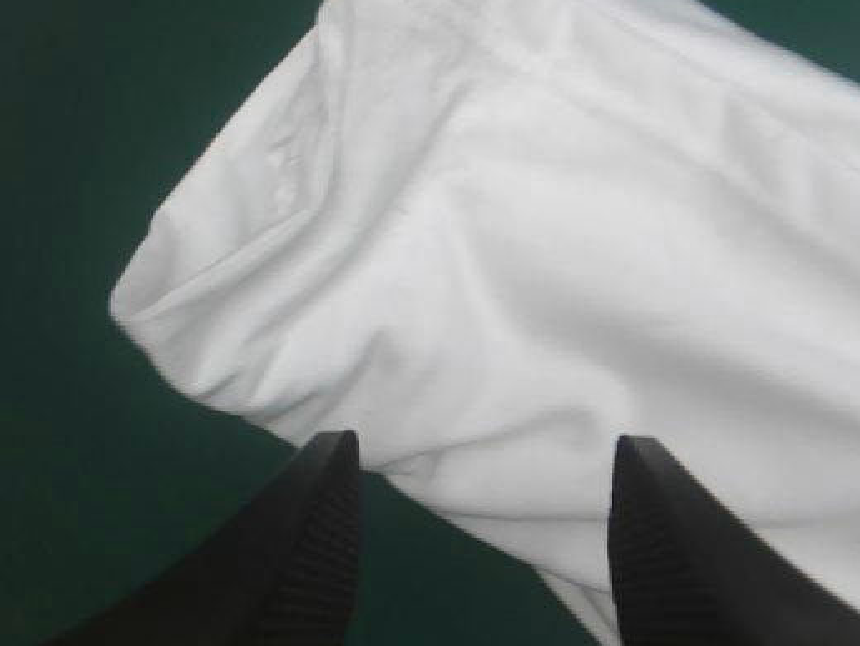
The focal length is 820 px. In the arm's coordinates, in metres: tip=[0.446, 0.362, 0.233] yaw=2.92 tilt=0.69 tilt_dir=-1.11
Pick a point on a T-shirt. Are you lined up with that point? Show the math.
T-shirt: pixel (612, 232)
Going straight down, the gripper lands at: (689, 455)
Gap right in the image ≈ -0.013 m
Gap up in the image ≈ 0.062 m
Image right, in the arm's axes = (cos(yaw), sin(yaw)) = (cos(2.92), sin(2.92)) = (-0.976, 0.220)
Image up, in the arm's axes = (-sin(yaw), cos(yaw)) = (-0.220, -0.976)
Move = gap right × image right + gap up × image up = -0.013 × (-0.976, 0.220) + 0.062 × (-0.220, -0.976) = (-0.001, -0.063) m
Goal = tip + move = (0.446, 0.362) + (-0.001, -0.063) = (0.445, 0.299) m
Length of the move = √((-0.001)² + (-0.063)²) = 0.063 m
Lined up (within 0.02 m)? 0.063 ≥ 0.02, so no
